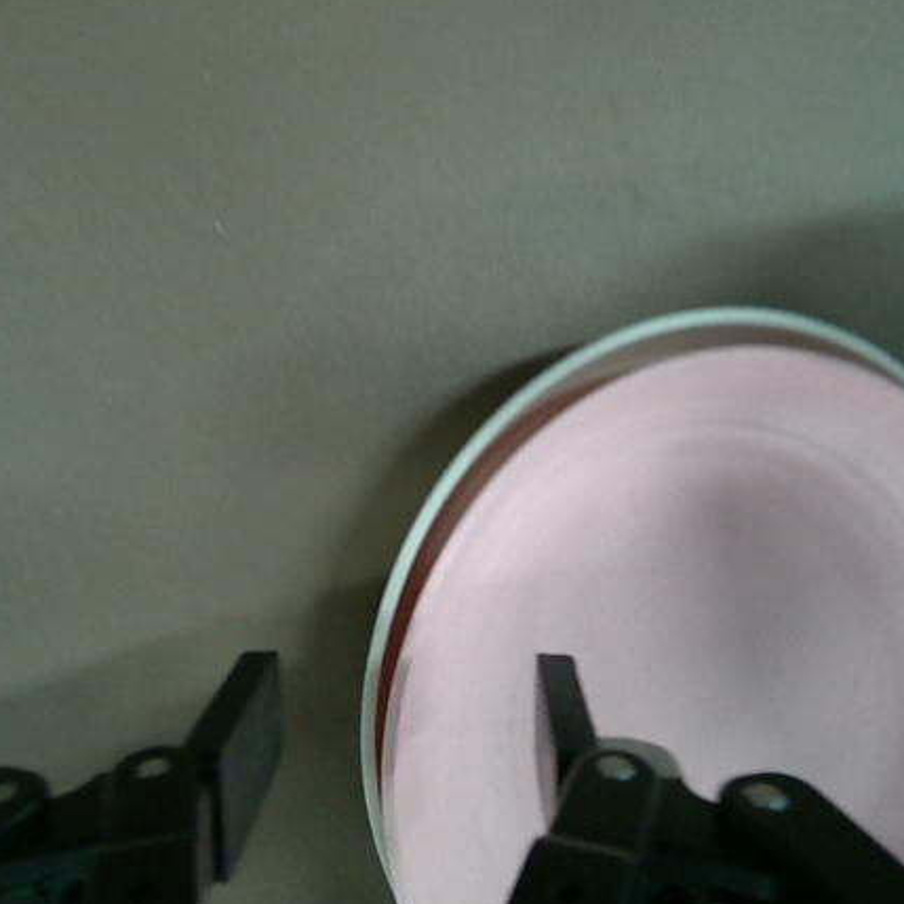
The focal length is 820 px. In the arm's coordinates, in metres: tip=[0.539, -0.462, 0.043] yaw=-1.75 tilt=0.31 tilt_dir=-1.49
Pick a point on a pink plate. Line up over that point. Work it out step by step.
Pink plate: at (789, 578)
Spot straight below the gripper: (394, 713)
Offset right in the picture ~ 0.106 m
Offset up in the picture ~ 0.019 m
Picture right, in the arm's axes = (cos(yaw), sin(yaw)) = (cos(-1.75), sin(-1.75)) = (-0.178, -0.984)
Picture up, in the arm's axes = (-sin(yaw), cos(yaw)) = (0.984, -0.178)
Move = offset right * picture right + offset up * picture up = 0.106 * (-0.178, -0.984) + 0.019 * (0.984, -0.178) = (0.000, -0.108) m
New position = tip + move = (0.539, -0.462) + (0.000, -0.108) = (0.539, -0.570) m
Length of the move = sqrt(0.000**2 + (-0.108)**2) = 0.108 m
Lined up before moving (within 0.02 m)? 0.108 >= 0.02, so no
